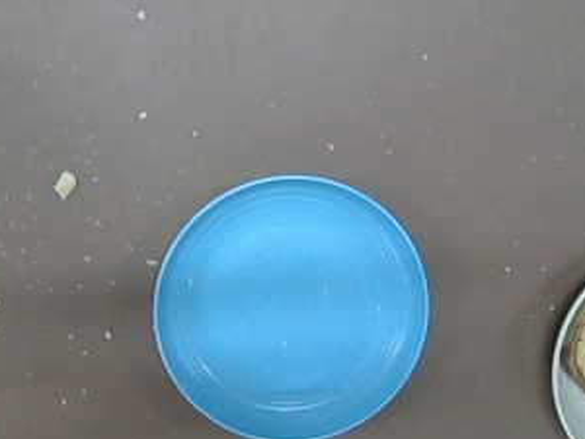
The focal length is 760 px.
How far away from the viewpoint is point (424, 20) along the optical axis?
550 millimetres

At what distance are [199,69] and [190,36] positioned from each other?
0.024m

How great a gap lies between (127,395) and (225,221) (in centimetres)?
15.4

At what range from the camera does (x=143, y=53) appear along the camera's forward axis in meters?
0.531

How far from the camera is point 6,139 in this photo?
0.529 m

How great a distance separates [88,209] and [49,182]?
3.4 centimetres

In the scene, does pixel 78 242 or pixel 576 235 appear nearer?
pixel 78 242

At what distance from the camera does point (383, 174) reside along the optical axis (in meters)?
0.561

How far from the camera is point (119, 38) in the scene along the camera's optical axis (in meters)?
0.528

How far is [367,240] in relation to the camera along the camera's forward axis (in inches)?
21.89

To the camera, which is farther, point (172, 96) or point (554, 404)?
point (554, 404)

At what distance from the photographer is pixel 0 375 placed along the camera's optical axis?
550 mm

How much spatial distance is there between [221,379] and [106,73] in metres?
0.239

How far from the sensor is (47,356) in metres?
0.552

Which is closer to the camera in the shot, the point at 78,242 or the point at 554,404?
the point at 78,242

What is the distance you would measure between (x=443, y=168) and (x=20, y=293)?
1.066ft

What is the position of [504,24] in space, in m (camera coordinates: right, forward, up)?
(0.150, 0.556, 0.139)

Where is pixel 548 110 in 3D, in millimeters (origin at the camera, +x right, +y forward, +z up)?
(185, 568, 79)

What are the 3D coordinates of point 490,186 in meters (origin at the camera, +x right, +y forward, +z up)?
(0.145, 0.571, 0.024)

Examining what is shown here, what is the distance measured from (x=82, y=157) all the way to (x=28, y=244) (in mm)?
76

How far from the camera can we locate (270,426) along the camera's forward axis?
1.847 ft
